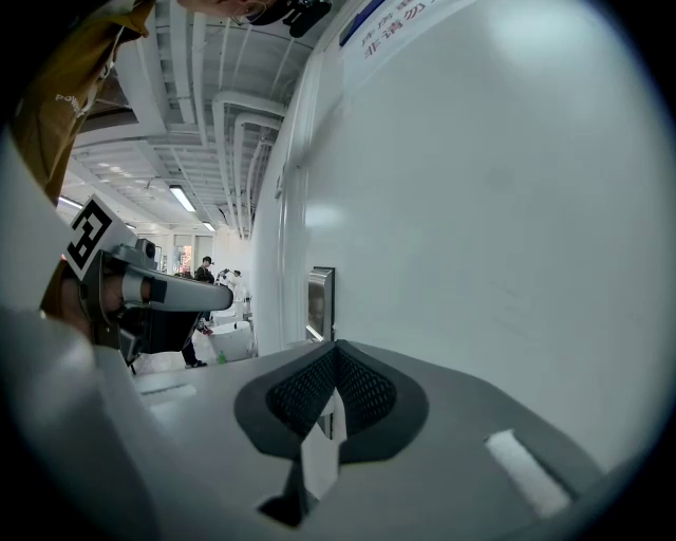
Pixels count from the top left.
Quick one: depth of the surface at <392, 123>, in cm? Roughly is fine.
Estimated at 12 cm.
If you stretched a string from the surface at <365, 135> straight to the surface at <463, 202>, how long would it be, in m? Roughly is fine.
About 0.14 m apart.
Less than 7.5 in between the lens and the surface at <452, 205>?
Yes.
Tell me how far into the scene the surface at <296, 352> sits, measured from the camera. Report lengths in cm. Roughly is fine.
9 cm.
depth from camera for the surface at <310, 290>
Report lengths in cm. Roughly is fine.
The depth is 26 cm.
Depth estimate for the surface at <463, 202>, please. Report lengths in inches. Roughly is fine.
Estimated at 3 in.
